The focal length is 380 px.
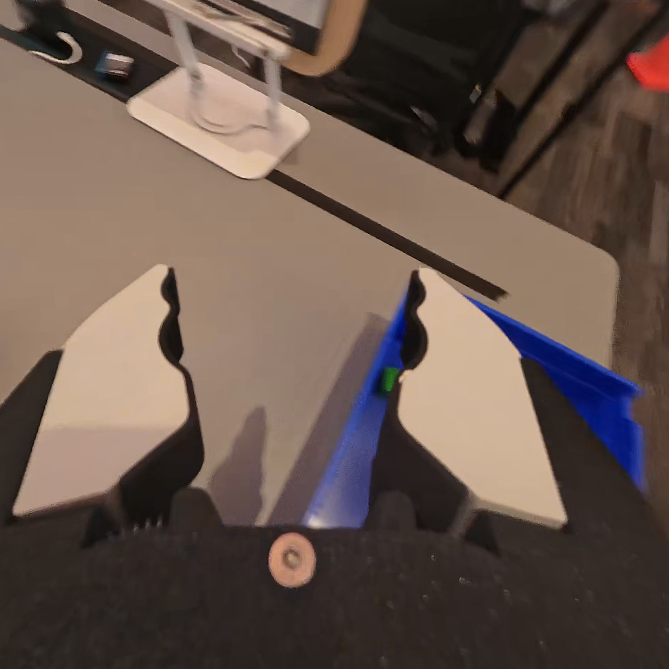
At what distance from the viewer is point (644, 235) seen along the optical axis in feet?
5.944

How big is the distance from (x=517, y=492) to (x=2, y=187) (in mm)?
568

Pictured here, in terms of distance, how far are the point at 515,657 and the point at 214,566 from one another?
1.38 inches

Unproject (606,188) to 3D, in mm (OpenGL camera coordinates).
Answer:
(1264, 707, -1896)

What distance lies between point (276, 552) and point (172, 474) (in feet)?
0.089

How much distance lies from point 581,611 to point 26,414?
91 millimetres

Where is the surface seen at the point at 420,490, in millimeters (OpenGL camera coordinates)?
(14, -27, -74)

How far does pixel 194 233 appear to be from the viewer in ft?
1.425

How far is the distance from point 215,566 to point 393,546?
0.023 meters

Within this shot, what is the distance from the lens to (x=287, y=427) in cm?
37.8

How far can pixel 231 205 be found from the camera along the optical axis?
46.2 centimetres

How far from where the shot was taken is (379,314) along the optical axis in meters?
0.453

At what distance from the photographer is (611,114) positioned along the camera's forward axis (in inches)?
86.65

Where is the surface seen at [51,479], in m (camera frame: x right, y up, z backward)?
(-0.046, -0.023, -0.060)

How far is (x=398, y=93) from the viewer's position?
1.200 m

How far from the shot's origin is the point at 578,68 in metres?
2.360

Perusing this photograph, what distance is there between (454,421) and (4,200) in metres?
0.538

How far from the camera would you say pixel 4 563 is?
51mm
